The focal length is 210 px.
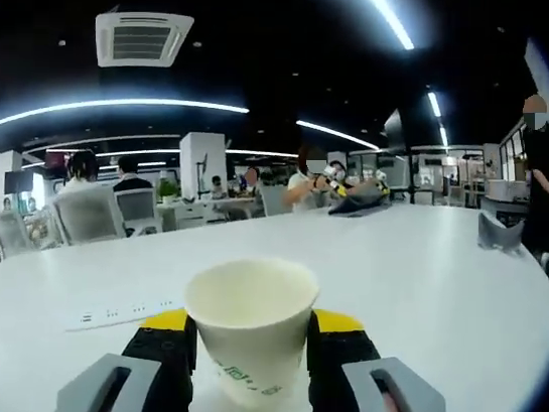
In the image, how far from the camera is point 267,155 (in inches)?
209.72

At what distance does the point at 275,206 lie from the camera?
1.674 metres

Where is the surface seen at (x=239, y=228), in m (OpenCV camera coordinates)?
(-0.134, 0.084, 0.803)

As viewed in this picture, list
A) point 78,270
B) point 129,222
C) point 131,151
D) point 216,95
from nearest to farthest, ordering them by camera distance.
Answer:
point 78,270, point 129,222, point 216,95, point 131,151

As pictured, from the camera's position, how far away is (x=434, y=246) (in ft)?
1.421

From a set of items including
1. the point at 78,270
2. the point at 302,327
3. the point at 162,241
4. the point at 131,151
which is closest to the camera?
the point at 302,327

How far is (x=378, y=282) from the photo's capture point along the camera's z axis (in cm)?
30.5

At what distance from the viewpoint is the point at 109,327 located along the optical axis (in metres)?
0.174

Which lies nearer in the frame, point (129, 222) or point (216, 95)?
point (129, 222)

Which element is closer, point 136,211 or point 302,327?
point 302,327

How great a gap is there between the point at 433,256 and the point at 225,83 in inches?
131.52

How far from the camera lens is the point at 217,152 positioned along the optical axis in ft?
16.487

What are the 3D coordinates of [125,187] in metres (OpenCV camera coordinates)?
(-1.316, -0.177, 1.557)

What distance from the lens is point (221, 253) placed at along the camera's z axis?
0.501 meters

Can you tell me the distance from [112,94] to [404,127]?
378.7cm

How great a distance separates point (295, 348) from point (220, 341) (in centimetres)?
3.9

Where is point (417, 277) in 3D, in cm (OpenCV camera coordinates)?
(25.3, 12.0, 29.6)

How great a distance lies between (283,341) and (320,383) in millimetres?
28

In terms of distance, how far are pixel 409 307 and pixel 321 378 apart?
9.21 inches

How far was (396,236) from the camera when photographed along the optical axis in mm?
564

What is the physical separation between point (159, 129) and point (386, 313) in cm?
525.3

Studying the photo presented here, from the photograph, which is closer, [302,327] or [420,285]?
[302,327]

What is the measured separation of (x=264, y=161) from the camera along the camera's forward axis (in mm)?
5323
